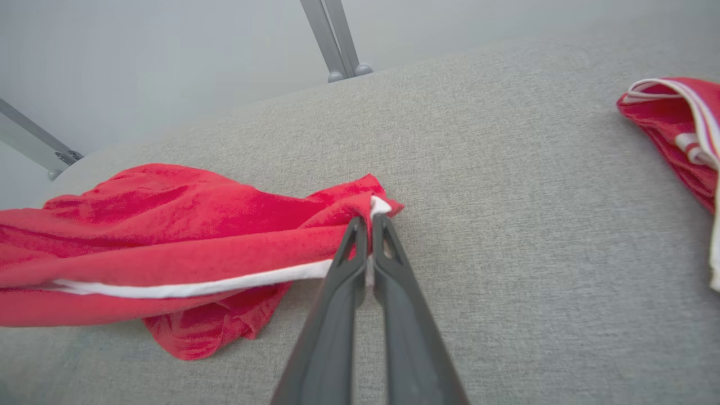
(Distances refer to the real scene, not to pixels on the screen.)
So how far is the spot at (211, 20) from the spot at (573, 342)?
75.6 centimeters.
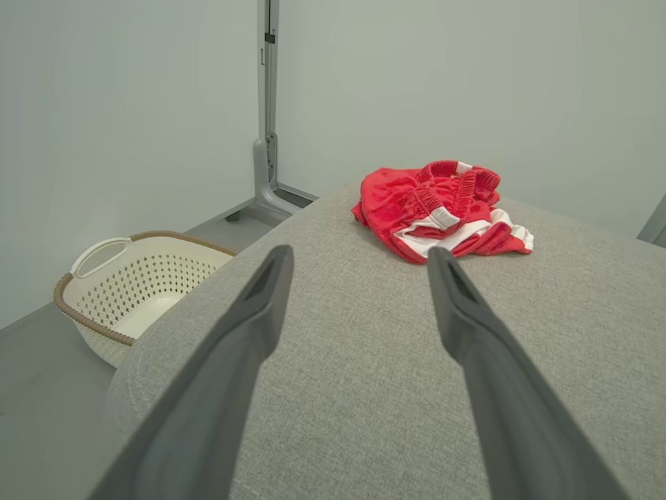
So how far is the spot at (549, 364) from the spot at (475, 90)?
65.8 centimeters.
